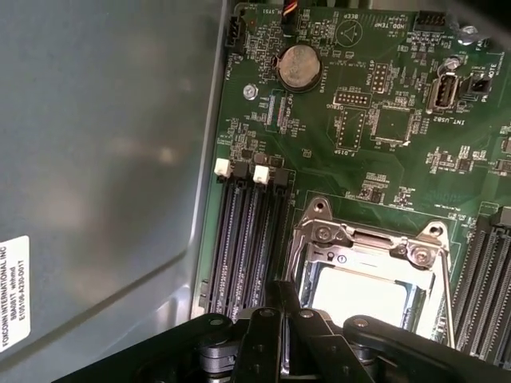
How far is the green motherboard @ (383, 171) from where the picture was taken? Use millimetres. 152 millimetres
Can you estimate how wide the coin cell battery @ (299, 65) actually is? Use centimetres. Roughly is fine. 2 centimetres
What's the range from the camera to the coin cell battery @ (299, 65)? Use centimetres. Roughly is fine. 15 centimetres
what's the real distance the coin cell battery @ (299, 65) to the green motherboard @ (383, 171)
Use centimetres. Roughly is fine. 7 centimetres
